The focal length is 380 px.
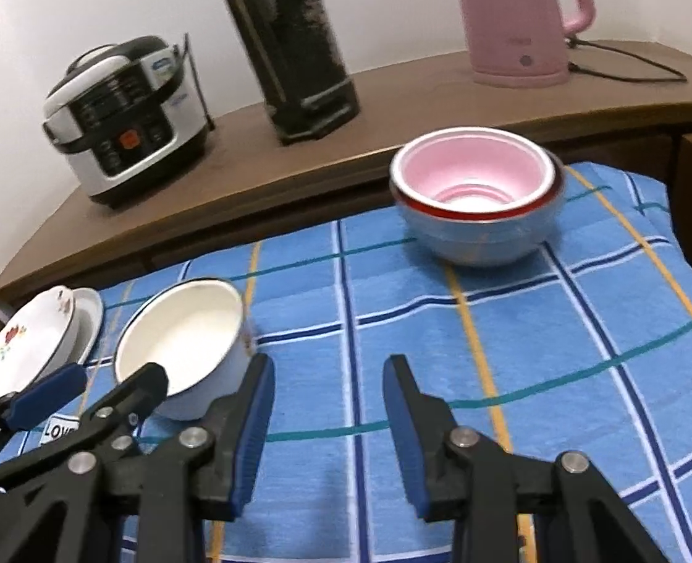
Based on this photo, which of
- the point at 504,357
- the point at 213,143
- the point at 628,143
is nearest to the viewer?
the point at 504,357

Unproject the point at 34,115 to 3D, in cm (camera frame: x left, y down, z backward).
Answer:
(67.6, -36.0, -55.6)

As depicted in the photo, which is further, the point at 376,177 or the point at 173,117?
the point at 173,117

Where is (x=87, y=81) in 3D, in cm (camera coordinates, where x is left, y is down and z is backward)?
(30.3, -23.6, -32.3)

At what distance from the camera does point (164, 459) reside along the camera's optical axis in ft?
0.223

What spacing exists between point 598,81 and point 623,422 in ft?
1.441

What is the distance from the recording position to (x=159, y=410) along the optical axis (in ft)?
0.661

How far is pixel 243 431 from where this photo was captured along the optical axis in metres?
0.082

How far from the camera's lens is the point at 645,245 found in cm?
22.3

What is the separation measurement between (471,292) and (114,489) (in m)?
0.234

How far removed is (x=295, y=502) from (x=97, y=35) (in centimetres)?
84.1

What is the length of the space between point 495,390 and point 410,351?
0.059 metres

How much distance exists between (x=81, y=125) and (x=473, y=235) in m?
0.449

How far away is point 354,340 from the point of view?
248 mm

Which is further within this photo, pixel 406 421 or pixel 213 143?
pixel 213 143

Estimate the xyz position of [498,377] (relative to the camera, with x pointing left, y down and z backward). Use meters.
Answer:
(-0.087, 0.055, -0.199)

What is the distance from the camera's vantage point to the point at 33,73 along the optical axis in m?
0.526

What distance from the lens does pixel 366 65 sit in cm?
63.2

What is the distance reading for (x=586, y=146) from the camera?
1.103 feet

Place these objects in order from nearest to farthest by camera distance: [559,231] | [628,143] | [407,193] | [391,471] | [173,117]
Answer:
[391,471]
[407,193]
[559,231]
[628,143]
[173,117]

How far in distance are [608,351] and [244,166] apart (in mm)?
393

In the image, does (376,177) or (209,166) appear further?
(209,166)

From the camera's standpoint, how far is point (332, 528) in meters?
0.161
